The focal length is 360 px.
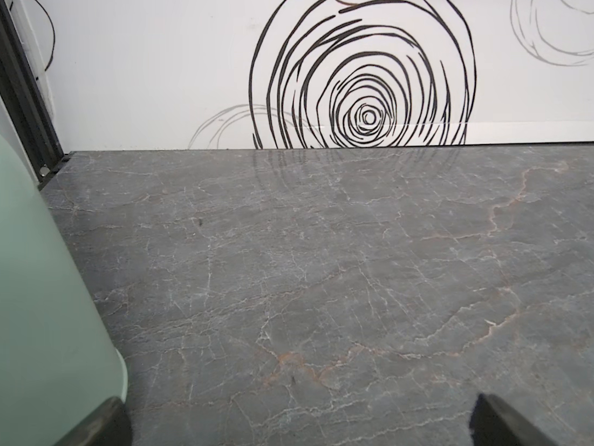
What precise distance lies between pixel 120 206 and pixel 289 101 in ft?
0.816

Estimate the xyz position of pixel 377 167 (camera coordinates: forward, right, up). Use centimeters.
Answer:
(43.5, 9.7, 6.4)

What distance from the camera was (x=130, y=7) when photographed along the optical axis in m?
0.417

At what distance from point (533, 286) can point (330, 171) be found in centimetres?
22.6

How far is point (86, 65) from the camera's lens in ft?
1.468

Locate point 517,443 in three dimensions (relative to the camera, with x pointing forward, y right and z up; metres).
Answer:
(0.077, 0.046, -0.043)

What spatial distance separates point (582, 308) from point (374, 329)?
163mm

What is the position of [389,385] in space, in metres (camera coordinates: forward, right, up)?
(0.230, 0.057, -0.095)

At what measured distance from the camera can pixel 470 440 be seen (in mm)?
207

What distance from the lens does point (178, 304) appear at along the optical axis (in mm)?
276

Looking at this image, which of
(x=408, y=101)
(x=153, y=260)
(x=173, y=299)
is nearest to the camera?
(x=173, y=299)

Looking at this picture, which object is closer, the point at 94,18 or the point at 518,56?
the point at 94,18

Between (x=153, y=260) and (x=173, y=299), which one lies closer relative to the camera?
(x=173, y=299)

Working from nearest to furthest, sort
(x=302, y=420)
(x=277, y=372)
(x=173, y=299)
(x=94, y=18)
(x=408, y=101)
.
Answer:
(x=302, y=420), (x=277, y=372), (x=173, y=299), (x=94, y=18), (x=408, y=101)

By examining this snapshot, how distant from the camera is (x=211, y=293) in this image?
0.285 m

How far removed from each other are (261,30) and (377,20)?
14.7 centimetres

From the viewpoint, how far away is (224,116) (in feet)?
1.604

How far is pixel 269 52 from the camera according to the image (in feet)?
1.493

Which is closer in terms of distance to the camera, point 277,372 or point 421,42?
point 277,372

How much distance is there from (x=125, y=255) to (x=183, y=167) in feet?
0.477

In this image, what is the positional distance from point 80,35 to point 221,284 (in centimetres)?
35.6

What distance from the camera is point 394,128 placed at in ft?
1.693

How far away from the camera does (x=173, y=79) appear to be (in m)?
0.461
